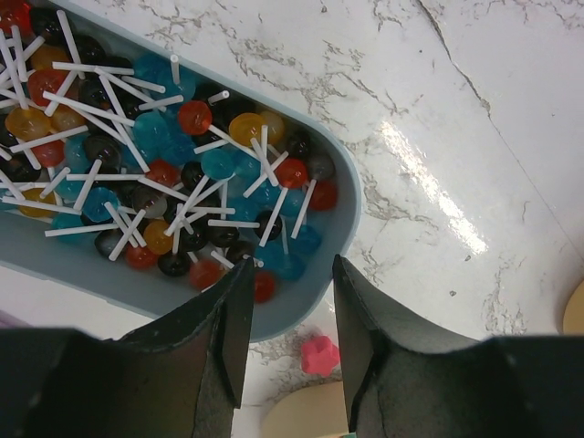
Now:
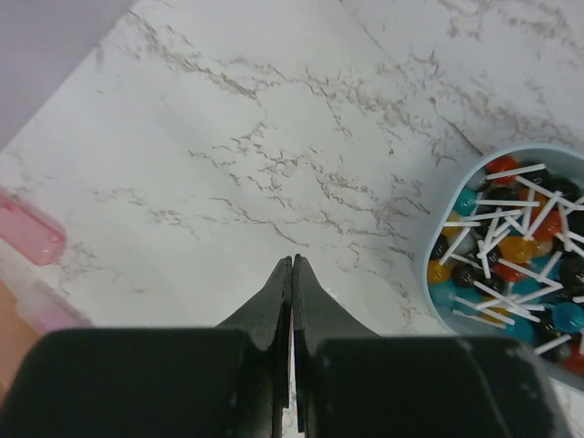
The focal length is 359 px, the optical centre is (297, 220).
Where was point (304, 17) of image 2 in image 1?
out of view
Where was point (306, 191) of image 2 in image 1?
[215, 64]
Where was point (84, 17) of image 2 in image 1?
out of view
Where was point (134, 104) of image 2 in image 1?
out of view
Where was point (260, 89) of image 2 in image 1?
out of view
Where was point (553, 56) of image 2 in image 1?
out of view
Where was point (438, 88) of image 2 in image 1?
out of view
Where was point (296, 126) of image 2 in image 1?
out of view
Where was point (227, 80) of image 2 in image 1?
out of view
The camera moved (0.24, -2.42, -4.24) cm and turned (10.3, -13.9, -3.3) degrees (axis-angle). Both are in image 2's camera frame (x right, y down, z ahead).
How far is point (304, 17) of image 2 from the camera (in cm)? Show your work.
In image 1: out of view, so can't triangulate
Estimated depth ≈ 21.4 cm
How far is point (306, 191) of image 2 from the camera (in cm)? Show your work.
In image 1: (215, 64)
Lens distortion: small
With the camera's turn undone = (215, 64) rotated by (-10.3, 13.9, 3.3) degrees = (312, 137)
Shift in y = 137 - 191 = -54 px
Pixels from centre = 137 - 220 = -83 px
Depth = (focal length * move down - pixels from centre * move ahead) / shift = (359 * (-2.42) - (-83) * (-4.24)) / (-54) = (-868.78 - 351.92) / (-54) = -1220.7 / (-54) = 22.6 cm
